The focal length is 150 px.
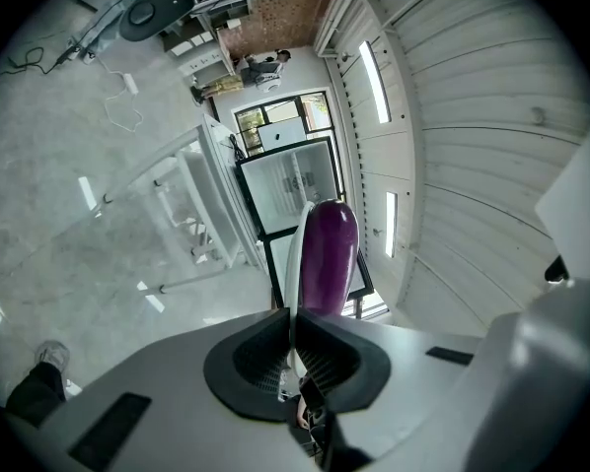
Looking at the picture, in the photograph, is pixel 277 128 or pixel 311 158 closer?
pixel 311 158

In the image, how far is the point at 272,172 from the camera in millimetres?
870

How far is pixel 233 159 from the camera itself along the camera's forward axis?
69.7cm

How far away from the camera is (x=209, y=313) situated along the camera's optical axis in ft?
4.05

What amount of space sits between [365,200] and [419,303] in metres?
2.65

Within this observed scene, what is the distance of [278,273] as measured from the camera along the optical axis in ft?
2.20

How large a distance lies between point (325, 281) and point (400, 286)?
11.343 feet

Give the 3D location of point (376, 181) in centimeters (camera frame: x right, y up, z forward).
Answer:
(175.9, 116.7, 290.9)

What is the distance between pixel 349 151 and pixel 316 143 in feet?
10.50

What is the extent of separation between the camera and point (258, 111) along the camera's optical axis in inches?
109.68

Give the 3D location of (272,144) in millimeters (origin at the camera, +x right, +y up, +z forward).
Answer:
(-432, 1841, 2688)

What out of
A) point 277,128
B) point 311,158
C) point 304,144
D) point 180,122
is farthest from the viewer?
point 277,128

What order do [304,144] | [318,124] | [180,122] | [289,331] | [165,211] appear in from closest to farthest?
1. [289,331]
2. [304,144]
3. [165,211]
4. [180,122]
5. [318,124]

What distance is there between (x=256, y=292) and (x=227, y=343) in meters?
2.72

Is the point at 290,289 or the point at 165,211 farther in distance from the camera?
the point at 165,211

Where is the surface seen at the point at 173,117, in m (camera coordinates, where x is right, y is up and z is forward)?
(-1.415, 1.403, 1.156)

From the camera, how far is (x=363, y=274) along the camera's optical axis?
672 mm

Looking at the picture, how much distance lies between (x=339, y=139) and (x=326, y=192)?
3.25 metres

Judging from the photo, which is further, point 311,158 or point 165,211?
point 165,211

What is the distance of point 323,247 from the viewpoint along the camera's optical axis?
0.12 meters

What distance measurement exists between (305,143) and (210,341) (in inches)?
30.02

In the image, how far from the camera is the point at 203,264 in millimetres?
1377

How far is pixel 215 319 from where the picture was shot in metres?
1.28
